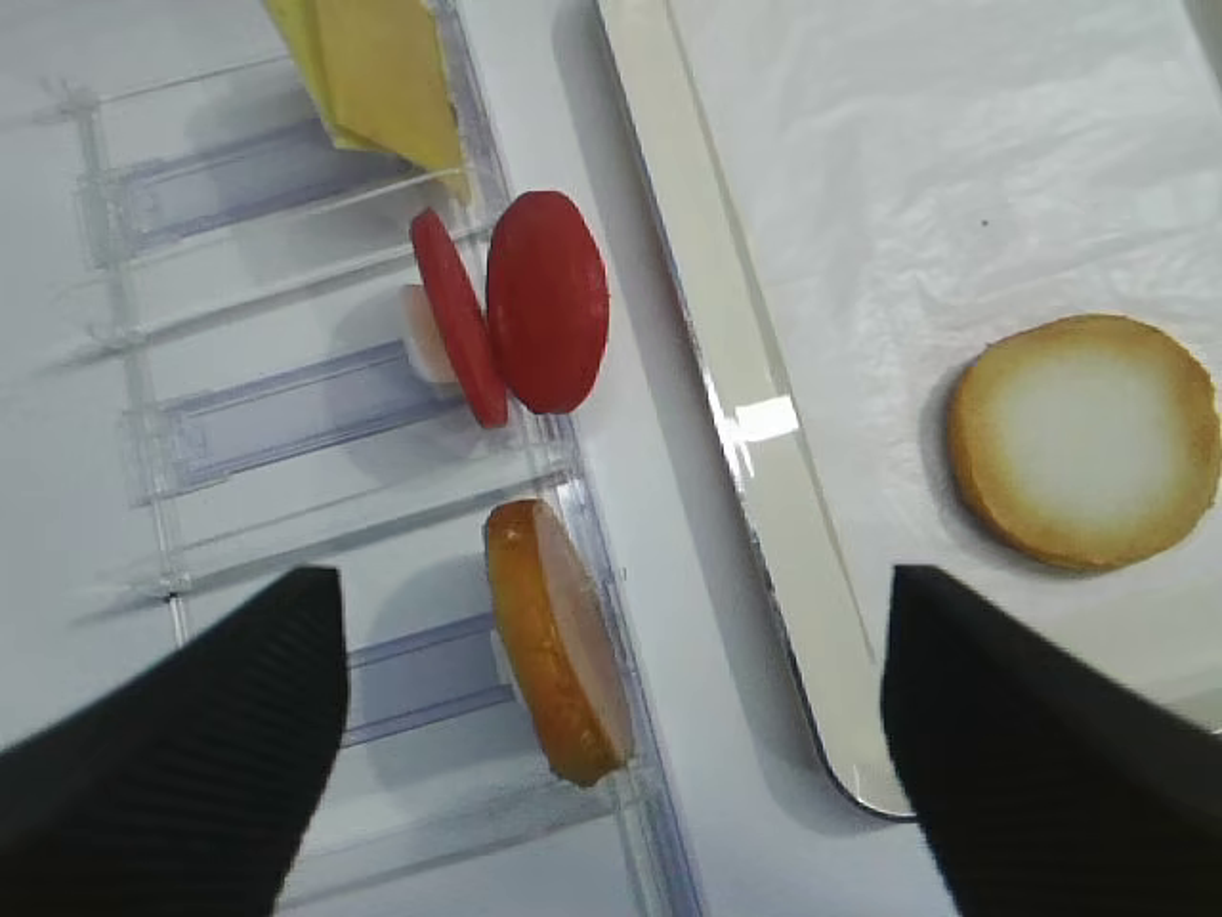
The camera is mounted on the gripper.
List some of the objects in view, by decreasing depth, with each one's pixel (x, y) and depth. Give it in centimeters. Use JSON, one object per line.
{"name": "white tray", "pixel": [837, 258], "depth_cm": 38.4}
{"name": "yellow cheese slice", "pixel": [386, 85], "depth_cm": 35.3}
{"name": "round bread slice", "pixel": [1083, 442], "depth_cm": 34.8}
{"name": "red tomato slice", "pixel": [547, 277], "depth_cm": 33.0}
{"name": "red tomato slice", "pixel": [455, 306], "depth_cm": 32.5}
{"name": "round bread slice", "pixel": [560, 650], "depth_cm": 27.1}

